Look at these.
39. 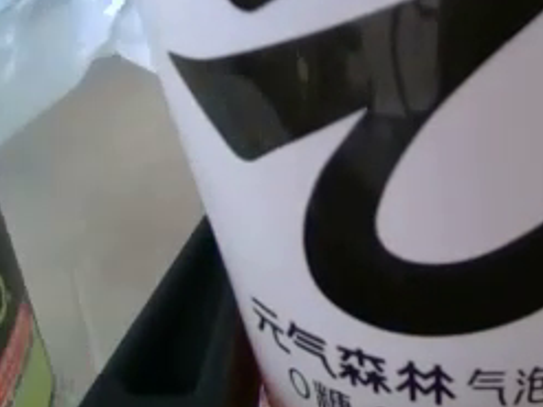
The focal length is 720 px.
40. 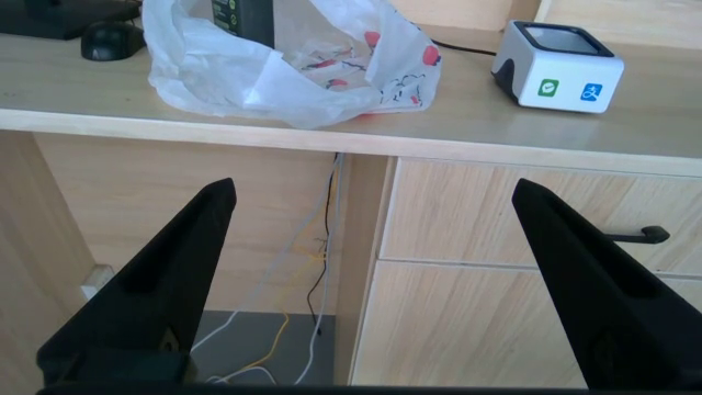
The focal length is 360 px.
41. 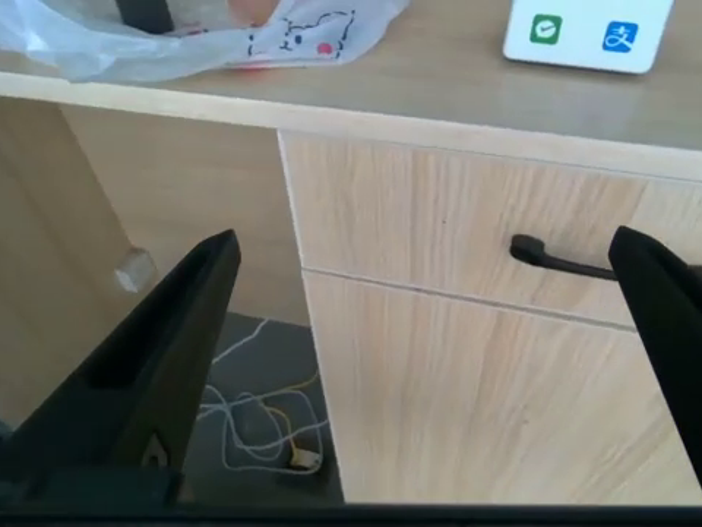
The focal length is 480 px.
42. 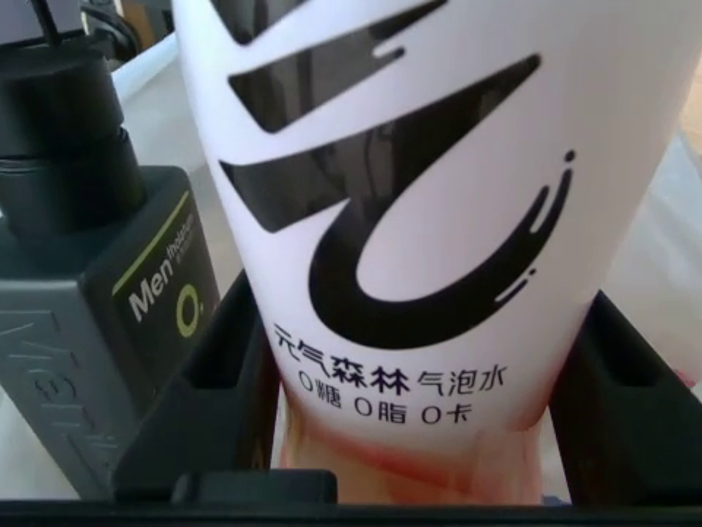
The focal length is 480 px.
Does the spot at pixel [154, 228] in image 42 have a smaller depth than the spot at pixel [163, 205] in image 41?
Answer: yes
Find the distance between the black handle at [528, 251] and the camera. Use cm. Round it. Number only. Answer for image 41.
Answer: 33
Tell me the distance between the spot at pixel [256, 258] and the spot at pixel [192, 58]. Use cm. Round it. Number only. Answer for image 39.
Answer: 2
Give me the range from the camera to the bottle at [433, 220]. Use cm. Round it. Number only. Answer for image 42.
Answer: 6
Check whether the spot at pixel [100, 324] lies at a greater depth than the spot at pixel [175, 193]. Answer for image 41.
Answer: yes
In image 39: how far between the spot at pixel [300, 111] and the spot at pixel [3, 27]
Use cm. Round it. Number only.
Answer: 25
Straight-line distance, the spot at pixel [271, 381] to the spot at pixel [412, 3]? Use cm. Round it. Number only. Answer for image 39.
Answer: 6
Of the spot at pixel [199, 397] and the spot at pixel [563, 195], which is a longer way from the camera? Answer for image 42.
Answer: spot at pixel [199, 397]
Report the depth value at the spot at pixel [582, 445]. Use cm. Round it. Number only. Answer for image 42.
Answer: 8
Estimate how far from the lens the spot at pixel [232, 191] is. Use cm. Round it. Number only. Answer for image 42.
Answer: 7
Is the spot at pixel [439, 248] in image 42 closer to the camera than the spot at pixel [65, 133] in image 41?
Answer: yes
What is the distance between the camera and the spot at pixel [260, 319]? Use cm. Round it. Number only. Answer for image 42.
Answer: 10
